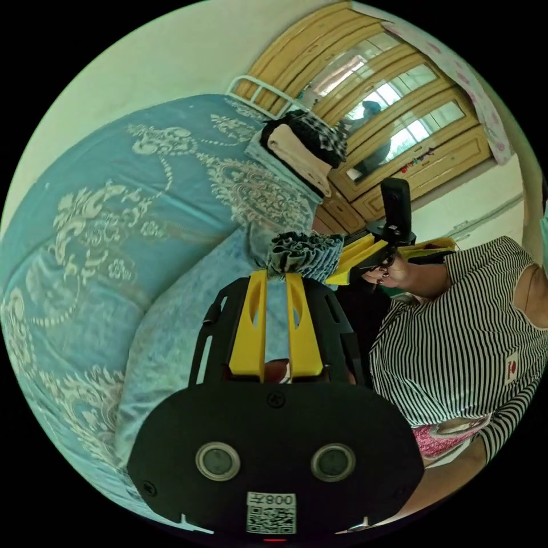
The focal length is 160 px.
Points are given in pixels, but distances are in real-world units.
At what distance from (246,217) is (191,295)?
33.8 centimetres

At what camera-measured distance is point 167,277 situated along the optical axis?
353 mm

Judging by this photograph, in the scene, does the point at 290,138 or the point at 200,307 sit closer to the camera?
the point at 200,307

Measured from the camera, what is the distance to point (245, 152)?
0.644 meters

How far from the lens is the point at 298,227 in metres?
0.682

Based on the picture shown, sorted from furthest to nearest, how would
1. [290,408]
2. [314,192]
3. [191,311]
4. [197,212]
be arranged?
[314,192], [197,212], [191,311], [290,408]

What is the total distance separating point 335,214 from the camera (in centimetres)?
200.8

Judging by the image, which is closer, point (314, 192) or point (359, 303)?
point (359, 303)

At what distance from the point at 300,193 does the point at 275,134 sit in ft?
1.131

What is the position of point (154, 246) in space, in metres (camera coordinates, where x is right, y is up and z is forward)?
(-0.320, 0.085, 0.349)

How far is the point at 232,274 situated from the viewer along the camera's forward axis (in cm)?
45.5

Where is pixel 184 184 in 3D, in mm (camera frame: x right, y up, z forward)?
(-308, 319, 437)

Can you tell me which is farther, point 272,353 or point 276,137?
point 276,137

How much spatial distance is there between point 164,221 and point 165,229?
0.098ft

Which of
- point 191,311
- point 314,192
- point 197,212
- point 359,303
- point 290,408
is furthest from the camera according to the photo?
point 314,192

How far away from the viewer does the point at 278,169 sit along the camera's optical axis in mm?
717

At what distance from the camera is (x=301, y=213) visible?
734 mm

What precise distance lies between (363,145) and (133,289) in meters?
2.042

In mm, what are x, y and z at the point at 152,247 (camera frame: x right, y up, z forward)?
(-325, 83, 344)

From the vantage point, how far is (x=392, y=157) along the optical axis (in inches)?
44.43

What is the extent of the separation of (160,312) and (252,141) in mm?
831

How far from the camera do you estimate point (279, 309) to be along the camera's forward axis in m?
0.524

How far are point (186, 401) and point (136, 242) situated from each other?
455 millimetres
